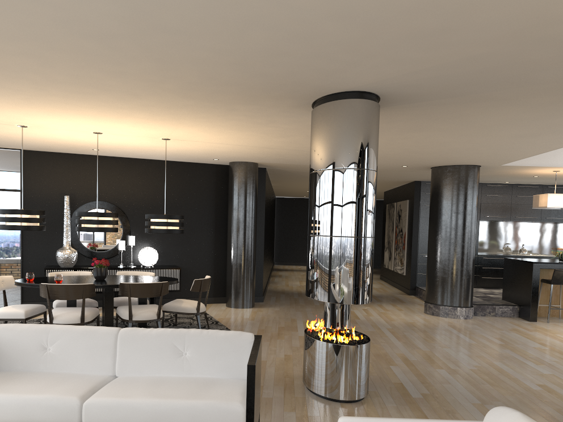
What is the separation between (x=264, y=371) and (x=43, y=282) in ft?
10.1

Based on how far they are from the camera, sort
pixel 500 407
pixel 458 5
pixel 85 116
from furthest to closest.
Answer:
pixel 85 116 → pixel 458 5 → pixel 500 407

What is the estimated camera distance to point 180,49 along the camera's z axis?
350cm

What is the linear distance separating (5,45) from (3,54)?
229 millimetres

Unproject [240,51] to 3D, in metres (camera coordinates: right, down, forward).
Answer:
(-0.28, -1.08, 3.51)

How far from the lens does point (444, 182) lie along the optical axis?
912cm

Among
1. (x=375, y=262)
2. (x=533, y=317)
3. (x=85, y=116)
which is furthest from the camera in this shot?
(x=375, y=262)

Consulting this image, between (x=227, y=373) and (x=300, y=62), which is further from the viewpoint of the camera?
(x=300, y=62)

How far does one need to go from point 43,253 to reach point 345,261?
6378 mm

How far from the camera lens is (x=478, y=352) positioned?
6383 mm

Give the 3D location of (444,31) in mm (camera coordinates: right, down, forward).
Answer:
(959, -1053, 3073)

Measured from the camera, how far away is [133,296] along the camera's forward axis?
6.20 meters

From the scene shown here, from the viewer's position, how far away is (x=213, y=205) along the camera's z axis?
981 cm

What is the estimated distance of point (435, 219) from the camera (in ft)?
30.3

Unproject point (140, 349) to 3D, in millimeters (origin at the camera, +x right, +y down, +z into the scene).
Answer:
(-989, 966, 3431)

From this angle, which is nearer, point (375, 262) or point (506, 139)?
point (506, 139)

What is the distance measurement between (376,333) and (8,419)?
548 cm

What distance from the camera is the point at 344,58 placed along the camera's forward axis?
3.60 metres

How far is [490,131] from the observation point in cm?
598

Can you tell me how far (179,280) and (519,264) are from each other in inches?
248

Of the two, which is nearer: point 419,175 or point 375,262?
point 419,175

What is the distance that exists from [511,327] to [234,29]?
7.16 meters

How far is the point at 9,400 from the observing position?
9.32ft
